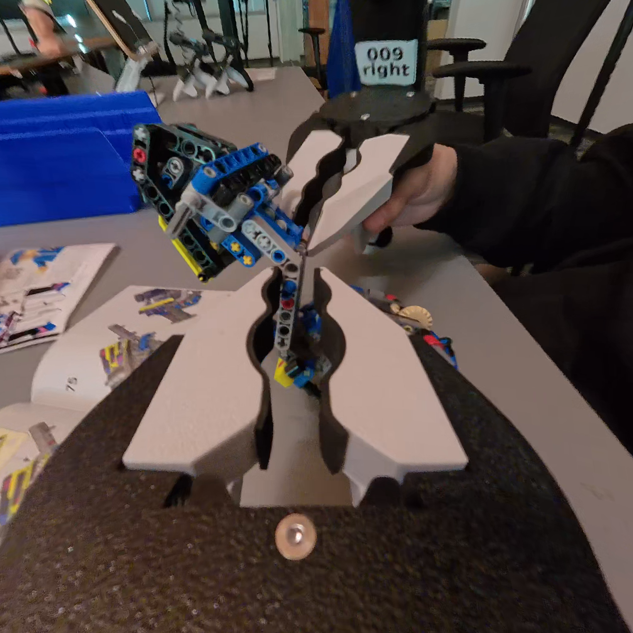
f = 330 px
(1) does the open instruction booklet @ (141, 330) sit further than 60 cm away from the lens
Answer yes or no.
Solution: No.
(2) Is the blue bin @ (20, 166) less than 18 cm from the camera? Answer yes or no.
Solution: No.
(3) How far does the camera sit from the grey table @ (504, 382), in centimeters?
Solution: 22.5 cm.
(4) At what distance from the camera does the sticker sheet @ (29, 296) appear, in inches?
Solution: 11.3 in.
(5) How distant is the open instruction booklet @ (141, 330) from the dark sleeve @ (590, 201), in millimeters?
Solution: 384 mm.
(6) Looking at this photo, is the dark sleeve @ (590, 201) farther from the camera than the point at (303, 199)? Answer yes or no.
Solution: Yes.
